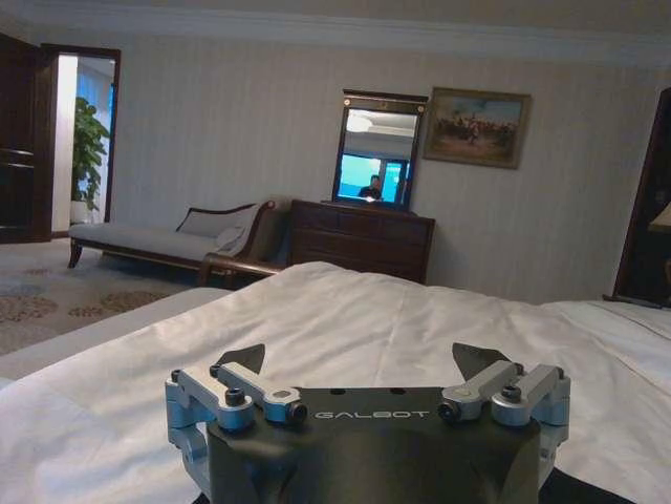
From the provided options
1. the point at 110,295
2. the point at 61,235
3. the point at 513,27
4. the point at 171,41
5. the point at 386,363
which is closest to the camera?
the point at 386,363

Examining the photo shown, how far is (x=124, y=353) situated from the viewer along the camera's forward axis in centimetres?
64.7

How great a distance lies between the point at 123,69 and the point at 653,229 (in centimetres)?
453.1

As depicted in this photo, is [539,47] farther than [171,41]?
No

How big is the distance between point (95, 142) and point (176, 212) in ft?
5.870

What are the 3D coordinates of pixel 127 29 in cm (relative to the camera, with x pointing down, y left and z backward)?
(-218.6, 204.4, -397.0)

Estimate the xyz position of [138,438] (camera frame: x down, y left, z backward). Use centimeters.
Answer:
(21.8, 24.1, -49.4)

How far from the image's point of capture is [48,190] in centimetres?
432.0

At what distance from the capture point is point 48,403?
489 millimetres

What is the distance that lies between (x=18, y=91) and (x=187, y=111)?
5.325 ft

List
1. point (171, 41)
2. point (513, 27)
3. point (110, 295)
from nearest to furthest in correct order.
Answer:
point (110, 295), point (513, 27), point (171, 41)

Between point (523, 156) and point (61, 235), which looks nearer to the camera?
point (523, 156)

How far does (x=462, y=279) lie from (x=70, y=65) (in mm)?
4600

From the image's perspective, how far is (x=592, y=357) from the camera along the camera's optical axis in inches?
39.69

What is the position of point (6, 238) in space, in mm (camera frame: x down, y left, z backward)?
(-174, 3255, -4024)

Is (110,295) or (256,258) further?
(256,258)

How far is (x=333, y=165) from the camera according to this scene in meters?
3.729

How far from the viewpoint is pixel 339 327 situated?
1.008m

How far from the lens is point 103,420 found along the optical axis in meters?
0.504

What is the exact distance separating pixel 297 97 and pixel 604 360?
3.366 m

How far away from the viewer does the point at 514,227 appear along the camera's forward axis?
3.501 m

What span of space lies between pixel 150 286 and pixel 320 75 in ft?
7.573

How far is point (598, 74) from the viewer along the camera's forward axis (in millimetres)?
3273
